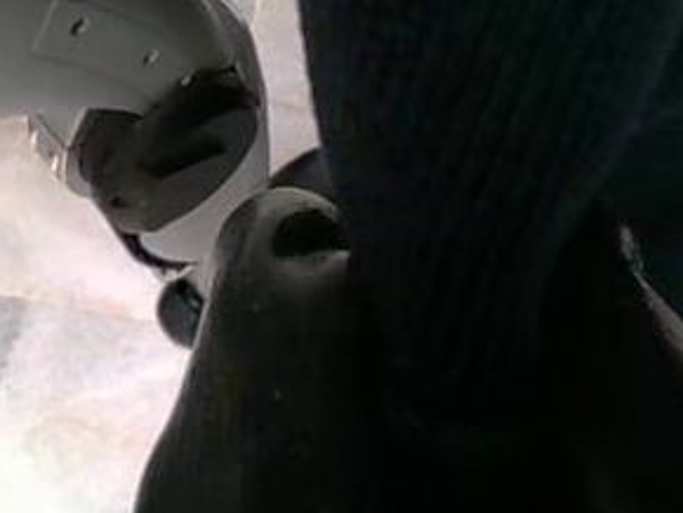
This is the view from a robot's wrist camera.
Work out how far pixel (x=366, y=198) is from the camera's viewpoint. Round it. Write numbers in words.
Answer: Six centimetres.
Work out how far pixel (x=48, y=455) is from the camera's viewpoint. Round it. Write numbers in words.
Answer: Seventy-six centimetres.
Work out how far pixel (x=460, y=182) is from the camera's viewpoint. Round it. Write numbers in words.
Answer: Six centimetres.
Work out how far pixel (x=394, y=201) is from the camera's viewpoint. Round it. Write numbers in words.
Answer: Six centimetres.
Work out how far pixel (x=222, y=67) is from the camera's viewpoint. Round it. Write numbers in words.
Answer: Thirty-five centimetres.
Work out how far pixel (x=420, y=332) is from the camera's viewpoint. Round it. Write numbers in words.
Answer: Six centimetres.
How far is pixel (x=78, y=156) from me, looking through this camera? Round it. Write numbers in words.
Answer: Thirty-five centimetres.
